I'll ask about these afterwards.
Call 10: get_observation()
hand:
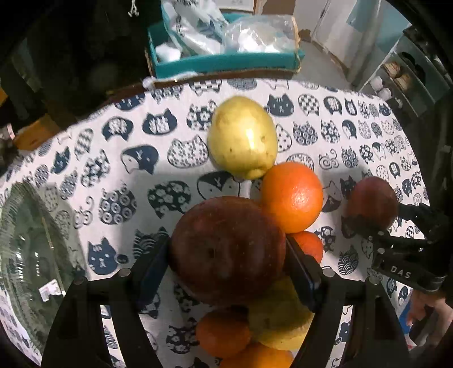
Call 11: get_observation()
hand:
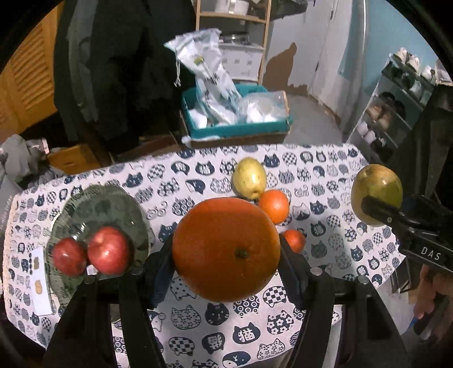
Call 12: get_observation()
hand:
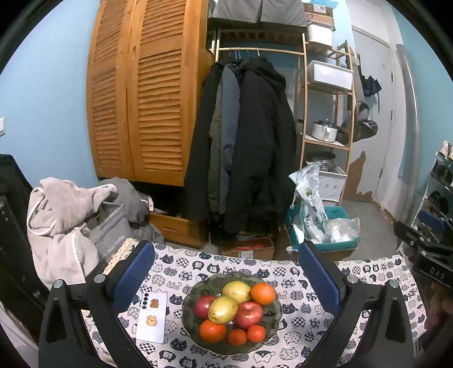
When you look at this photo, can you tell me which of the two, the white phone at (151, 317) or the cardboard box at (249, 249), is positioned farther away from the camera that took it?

The cardboard box.

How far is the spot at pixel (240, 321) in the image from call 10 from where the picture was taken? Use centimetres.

Approximately 10.1 cm.

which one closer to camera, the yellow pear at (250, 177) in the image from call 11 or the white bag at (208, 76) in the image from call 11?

The yellow pear.

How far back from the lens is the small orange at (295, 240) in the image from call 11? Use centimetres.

Approximately 25.8 cm.

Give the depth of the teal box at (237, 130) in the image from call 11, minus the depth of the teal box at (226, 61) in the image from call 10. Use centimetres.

22.9 cm.

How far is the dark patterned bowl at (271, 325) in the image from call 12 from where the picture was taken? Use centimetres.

Approximately 32.9 cm.

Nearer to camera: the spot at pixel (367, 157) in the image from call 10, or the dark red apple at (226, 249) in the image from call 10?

The dark red apple at (226, 249) in the image from call 10.

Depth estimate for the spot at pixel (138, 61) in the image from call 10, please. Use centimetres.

Approximately 37.9 cm.

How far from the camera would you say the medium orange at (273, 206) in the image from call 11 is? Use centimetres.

Approximately 27.2 cm.

